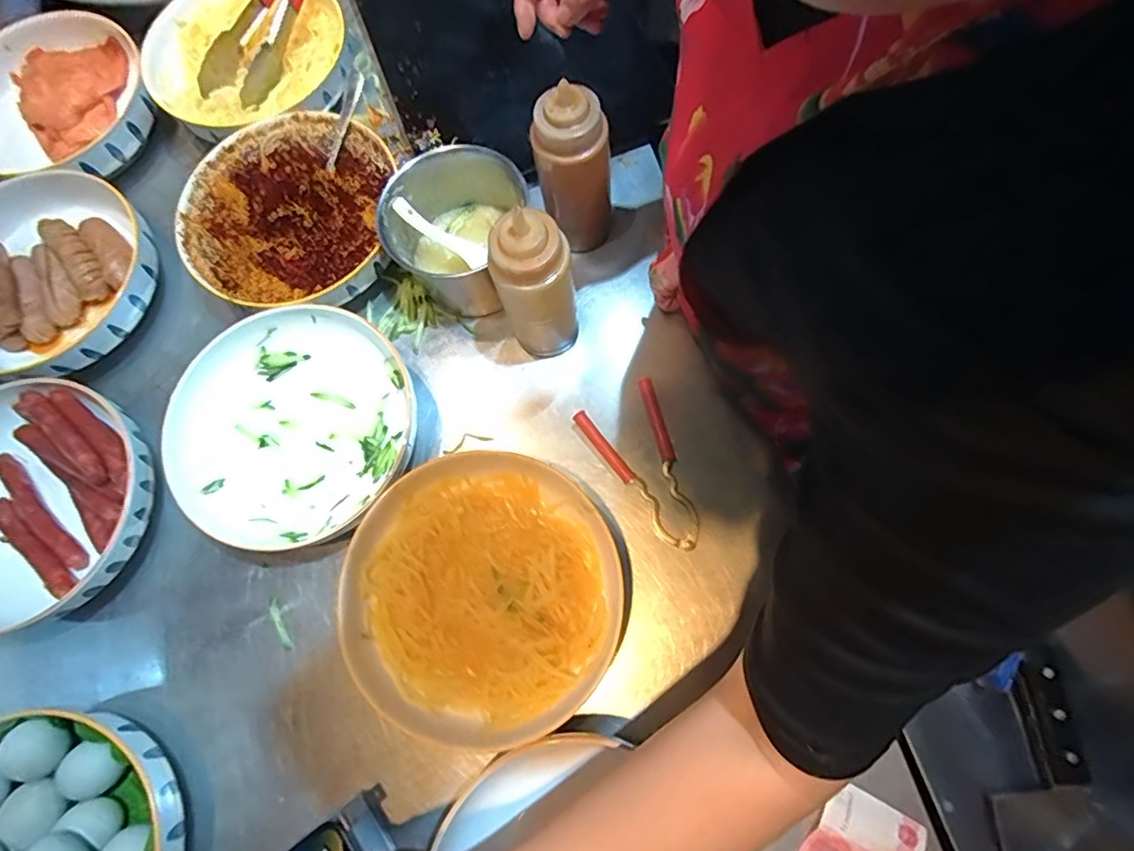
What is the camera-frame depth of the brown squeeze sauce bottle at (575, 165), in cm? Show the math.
Edge pixels: (564, 78), (578, 253)
Physical size across the view ≈ 16.1 cm
Size in pixels = √((578 − 564)² + (253 − 78)²) = 176 px
Focal length ≈ 560 px
Depth = focal length × physical size / size in pixels = 560 × 16.1 / 176 = 51.2 cm
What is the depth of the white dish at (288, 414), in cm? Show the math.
Edge pixels: (161, 428), (416, 428)
Physical size across the view ≈ 24.1 cm
Size in pixels = 416 − 161 = 255 px
Depth = focal length × physical size / size in pixels = 560 × 24.1 / 255 = 52.9 cm
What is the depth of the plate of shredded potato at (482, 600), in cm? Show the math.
Edge pixels: (482, 449), (482, 752)
Physical size across the view ≈ 25.7 cm
Size in pixels = 752 − 449 = 303 px
Depth = focal length × physical size / size in pixels = 560 × 25.7 / 303 = 47.5 cm
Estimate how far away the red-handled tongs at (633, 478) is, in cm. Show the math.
Edge pixels: (578, 411), (692, 550)
Physical size across the view ≈ 16.6 cm
Size in pixels = √((692 − 578)² + (550 − 411)²) = 180 px
Depth = focal length × physical size / size in pixels = 560 × 16.6 / 180 = 51.6 cm
